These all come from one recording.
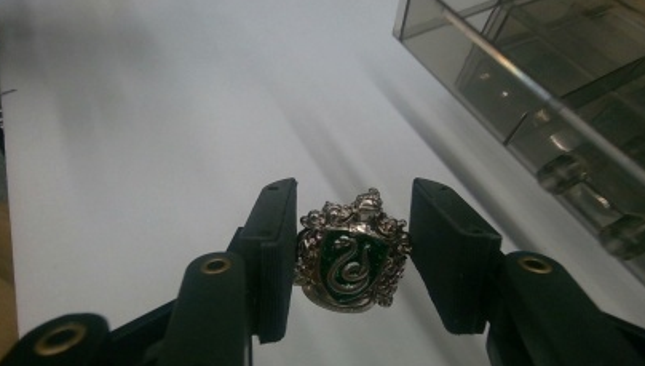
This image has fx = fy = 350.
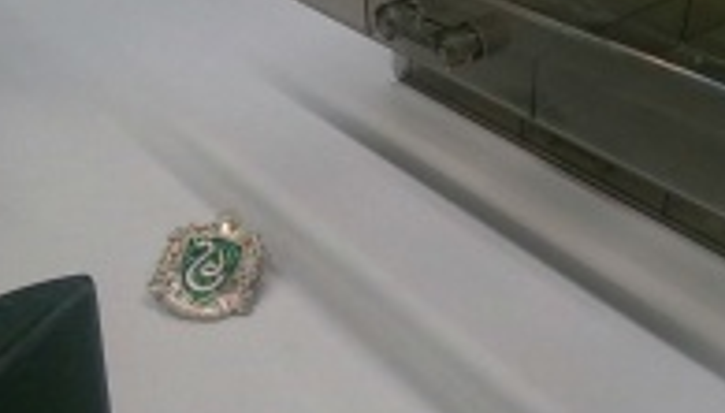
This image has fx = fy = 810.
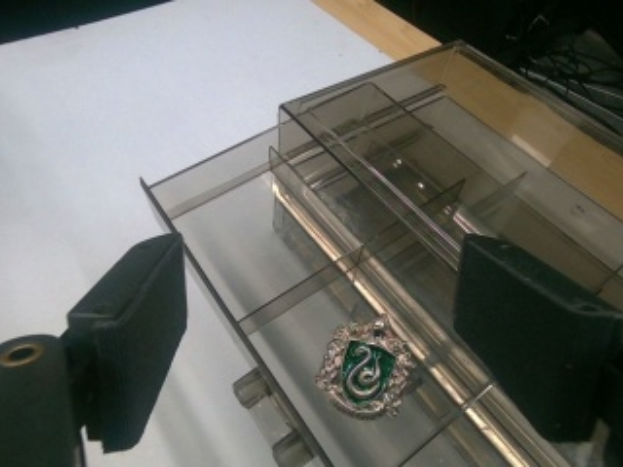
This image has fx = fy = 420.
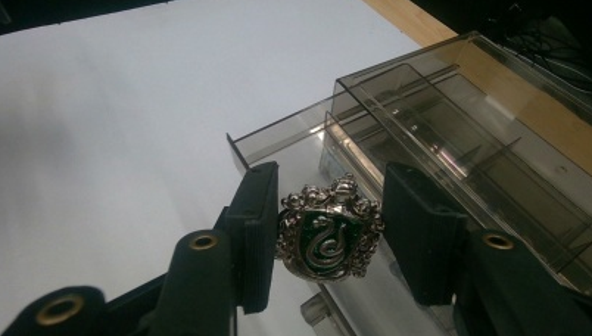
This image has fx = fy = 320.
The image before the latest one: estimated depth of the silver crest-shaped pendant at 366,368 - 16.2 centimetres
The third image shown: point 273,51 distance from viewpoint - 42.6 centimetres
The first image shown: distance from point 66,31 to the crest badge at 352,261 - 29.8 centimetres
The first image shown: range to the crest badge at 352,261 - 8.4 centimetres
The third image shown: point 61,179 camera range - 29.9 centimetres
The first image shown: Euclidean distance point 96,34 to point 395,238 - 28.6 centimetres
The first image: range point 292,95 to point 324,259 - 17.7 centimetres
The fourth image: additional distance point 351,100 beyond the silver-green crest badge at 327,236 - 10.9 centimetres
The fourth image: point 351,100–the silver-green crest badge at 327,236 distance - 12.7 centimetres
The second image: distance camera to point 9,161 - 33.0 centimetres
